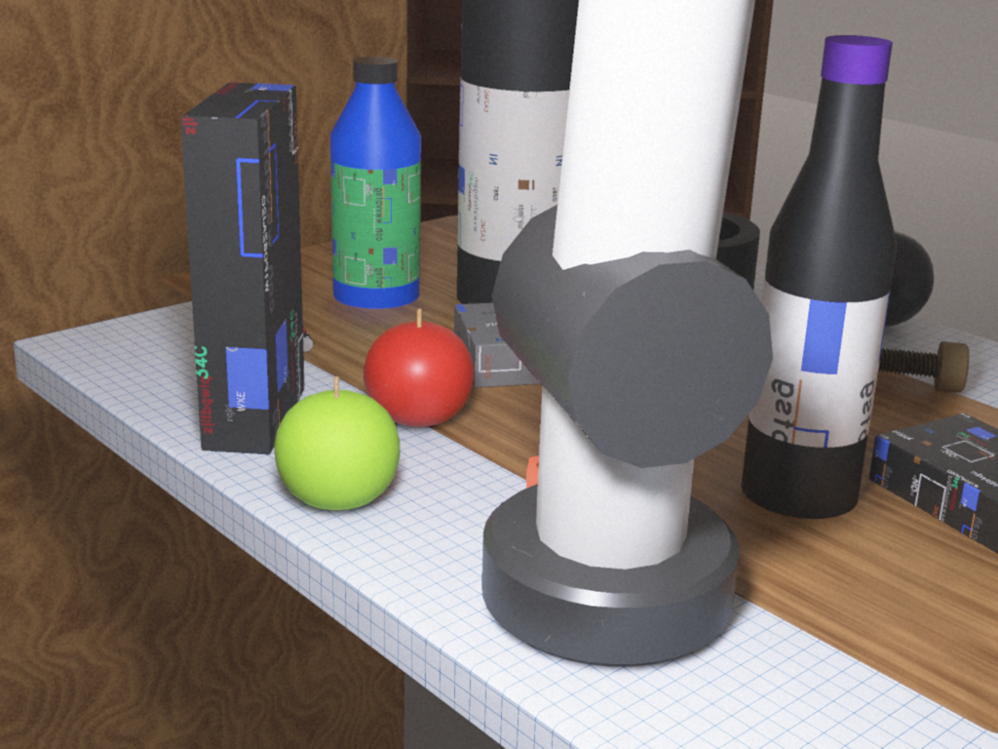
Tell me the distance between the bottle at column 826, row 298 and the bolt at column 930, row 365. A rough figure will do. The distance is about 226 millimetres.
The bolt at column 930, row 365 and the bottle at column 826, row 298: which of them is farther from the lens? The bolt sits farther back.
I want to know how far the box at column 245, row 262 is from the camera. A rough figure will do. I'd say 684 millimetres.
Point column 51, row 327 vs point column 877, row 470: is the first one nearer the camera? No.
How far does point column 640, row 137 lie from the point of view of this shot? A rough figure will do. Looks like 491 millimetres.
Guess how far point column 602, row 5 is from the lens. A rough figure will do. Estimated at 486 millimetres.
